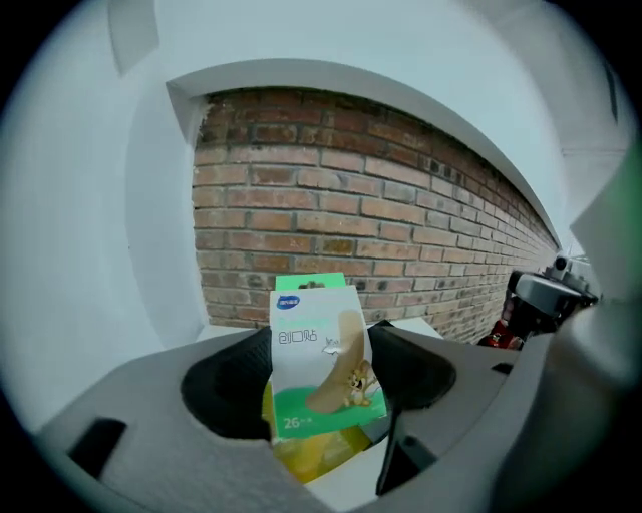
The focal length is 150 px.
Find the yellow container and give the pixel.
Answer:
[307, 456]

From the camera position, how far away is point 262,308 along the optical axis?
1.491ft

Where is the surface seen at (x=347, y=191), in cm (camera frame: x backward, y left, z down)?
(-39.7, -7.9, -16.8)

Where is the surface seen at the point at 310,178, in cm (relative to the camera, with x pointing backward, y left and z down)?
(-37.6, 2.2, -19.5)

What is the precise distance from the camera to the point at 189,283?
36.4 cm

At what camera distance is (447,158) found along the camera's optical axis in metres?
0.393

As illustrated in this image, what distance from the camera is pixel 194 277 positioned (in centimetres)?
38.7

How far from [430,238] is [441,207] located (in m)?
0.120

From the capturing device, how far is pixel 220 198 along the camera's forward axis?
0.362 m

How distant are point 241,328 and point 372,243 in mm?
493

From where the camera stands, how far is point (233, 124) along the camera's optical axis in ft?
1.022

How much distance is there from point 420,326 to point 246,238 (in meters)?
0.685

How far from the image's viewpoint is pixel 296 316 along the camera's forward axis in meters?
0.099

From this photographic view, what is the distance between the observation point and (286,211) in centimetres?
39.5

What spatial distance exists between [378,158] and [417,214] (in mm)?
217

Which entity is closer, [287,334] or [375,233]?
[287,334]

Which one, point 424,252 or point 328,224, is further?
point 424,252

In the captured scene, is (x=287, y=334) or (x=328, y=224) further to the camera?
(x=328, y=224)

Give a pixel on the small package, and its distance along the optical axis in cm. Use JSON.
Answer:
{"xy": [322, 360], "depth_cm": 8.4}
